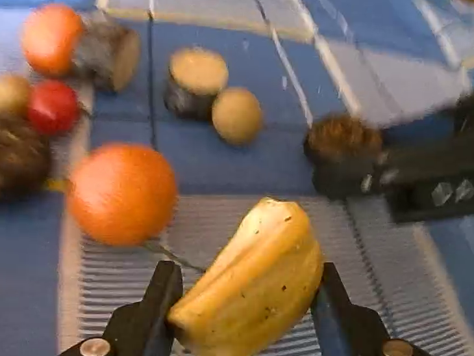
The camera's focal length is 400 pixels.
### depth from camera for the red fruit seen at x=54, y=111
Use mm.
164 mm

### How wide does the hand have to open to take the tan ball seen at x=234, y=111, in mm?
27 mm

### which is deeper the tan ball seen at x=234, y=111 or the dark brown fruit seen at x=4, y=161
the tan ball

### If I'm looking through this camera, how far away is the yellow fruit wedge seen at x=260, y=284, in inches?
3.7 in

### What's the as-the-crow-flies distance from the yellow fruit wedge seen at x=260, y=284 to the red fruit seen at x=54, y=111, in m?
0.125 m

